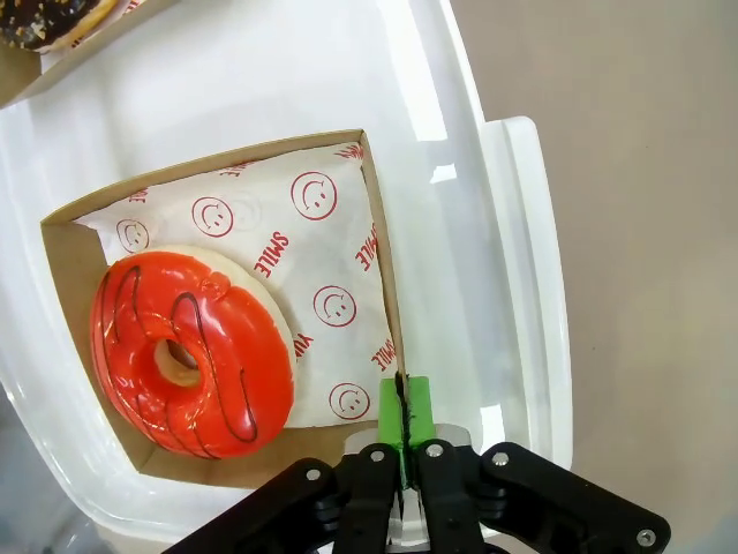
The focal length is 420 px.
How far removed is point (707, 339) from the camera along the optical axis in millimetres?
161

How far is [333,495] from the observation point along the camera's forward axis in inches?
3.66

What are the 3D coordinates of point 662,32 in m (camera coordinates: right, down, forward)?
(0.126, -0.107, 0.123)

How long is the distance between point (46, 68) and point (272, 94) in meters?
0.118

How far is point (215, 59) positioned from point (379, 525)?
163 mm

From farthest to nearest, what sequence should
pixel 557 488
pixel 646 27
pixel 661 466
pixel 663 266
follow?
pixel 661 466 > pixel 663 266 > pixel 646 27 > pixel 557 488

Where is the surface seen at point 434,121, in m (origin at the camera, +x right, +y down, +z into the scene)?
(0.023, -0.057, 0.138)

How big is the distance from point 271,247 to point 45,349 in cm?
16.5

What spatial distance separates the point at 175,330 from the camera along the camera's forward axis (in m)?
0.143

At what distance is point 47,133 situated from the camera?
15.3cm

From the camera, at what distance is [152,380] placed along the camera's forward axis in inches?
6.05

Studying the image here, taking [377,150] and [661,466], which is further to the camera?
[661,466]

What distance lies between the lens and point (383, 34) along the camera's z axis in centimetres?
13.1

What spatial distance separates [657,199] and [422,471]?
0.478 feet

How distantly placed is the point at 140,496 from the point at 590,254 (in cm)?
28.8

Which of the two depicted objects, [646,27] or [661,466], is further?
[661,466]

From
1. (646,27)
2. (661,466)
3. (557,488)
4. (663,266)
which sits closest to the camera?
(557,488)

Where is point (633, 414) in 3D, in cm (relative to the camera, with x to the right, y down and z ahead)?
(13.6, 6.7, 17.6)

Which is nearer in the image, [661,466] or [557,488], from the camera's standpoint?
[557,488]

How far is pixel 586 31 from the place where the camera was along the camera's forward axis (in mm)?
128

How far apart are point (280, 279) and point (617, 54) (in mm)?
166

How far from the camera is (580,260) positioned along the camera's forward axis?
156 mm

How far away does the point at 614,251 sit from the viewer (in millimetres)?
154
